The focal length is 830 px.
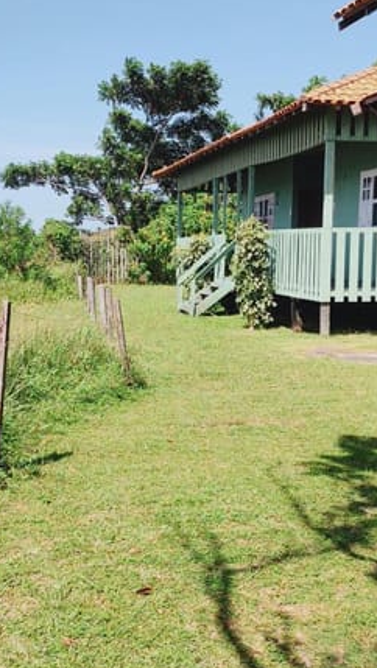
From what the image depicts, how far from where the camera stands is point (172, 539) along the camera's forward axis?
4.84 metres

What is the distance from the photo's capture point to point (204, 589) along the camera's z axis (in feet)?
13.6

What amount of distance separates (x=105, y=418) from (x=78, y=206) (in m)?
32.9

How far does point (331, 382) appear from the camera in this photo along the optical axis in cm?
999

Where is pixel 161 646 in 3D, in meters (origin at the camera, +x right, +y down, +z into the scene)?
(-0.12, 1.35, 3.56)

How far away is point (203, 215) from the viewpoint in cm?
3161

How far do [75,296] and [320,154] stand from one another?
30.5 ft

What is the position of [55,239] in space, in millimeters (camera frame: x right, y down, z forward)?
(-5534, -3933, 34423)

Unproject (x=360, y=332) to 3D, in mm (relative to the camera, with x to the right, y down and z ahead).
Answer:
(3192, -24, 15630)

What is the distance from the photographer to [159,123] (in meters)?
40.9

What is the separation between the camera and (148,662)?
3.43m

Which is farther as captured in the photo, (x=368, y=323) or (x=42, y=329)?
(x=368, y=323)

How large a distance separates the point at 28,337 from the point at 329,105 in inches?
267

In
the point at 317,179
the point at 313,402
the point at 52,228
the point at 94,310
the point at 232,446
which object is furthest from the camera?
the point at 52,228

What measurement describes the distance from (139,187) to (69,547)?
3632cm

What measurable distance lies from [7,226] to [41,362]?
22.3 m

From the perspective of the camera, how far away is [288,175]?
19824 mm

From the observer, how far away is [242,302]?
17.0 metres

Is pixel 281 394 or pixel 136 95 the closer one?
pixel 281 394

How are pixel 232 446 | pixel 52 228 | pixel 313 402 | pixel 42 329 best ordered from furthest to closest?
1. pixel 52 228
2. pixel 42 329
3. pixel 313 402
4. pixel 232 446

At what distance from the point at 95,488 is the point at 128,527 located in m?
0.88

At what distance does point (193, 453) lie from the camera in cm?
679

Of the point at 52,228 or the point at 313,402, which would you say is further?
the point at 52,228
